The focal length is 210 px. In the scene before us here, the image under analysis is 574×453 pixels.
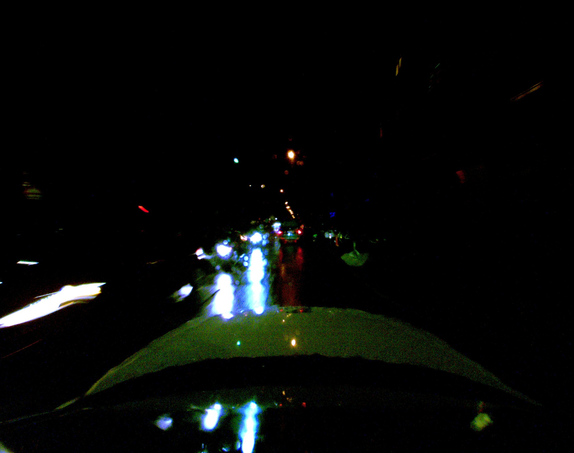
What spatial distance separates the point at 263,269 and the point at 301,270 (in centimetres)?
124

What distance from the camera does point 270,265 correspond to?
741cm

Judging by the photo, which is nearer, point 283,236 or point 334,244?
point 334,244

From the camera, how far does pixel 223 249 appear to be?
25.5 ft

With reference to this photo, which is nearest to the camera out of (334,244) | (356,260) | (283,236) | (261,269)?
(261,269)

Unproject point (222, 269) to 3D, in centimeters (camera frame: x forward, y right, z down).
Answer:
(706, -224, 142)

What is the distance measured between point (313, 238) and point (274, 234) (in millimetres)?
3026

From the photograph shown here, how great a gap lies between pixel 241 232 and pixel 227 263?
1.77 meters

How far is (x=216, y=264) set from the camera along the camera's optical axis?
7542mm

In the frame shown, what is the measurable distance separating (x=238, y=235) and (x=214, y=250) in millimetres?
1557

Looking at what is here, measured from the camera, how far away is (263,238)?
1531cm

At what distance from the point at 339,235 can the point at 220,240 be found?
8.93 metres

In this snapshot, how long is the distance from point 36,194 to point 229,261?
1580 centimetres

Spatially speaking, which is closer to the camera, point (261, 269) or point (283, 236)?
point (261, 269)

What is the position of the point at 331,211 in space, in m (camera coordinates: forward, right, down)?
(48.20, 8.99, -2.97)

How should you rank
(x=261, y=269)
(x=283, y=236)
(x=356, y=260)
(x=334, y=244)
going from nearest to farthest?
(x=261, y=269)
(x=356, y=260)
(x=334, y=244)
(x=283, y=236)

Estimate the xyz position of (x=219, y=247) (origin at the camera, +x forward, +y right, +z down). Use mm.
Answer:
(7712, -2561, 796)

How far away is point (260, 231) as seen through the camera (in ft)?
48.0

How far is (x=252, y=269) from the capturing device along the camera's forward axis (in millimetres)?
6876

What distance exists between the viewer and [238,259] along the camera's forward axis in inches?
342

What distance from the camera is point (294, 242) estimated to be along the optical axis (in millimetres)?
16641

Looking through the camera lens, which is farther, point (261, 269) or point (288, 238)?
point (288, 238)

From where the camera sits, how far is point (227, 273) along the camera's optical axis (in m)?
6.44
